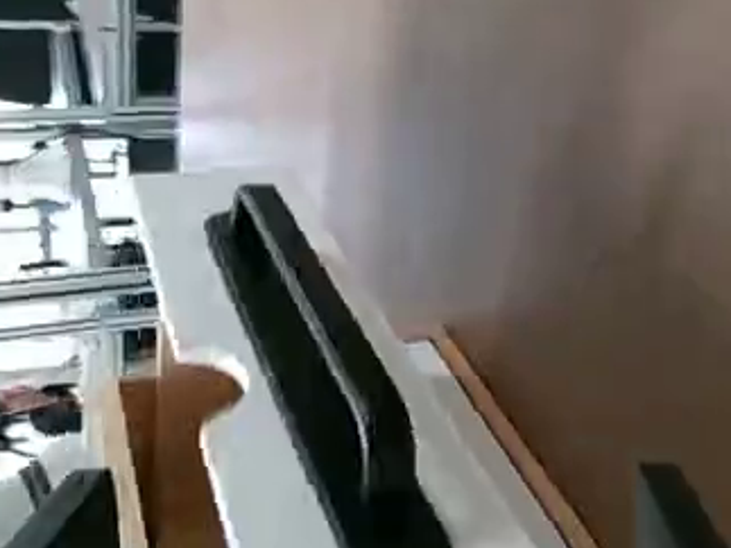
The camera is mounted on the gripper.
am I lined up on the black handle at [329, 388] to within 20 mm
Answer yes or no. no
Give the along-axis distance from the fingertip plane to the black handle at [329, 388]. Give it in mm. ~117 mm
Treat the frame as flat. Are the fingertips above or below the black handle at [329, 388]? below
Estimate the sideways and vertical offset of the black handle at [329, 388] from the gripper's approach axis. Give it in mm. 24 mm left; 30 mm down
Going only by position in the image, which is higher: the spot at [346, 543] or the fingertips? the fingertips
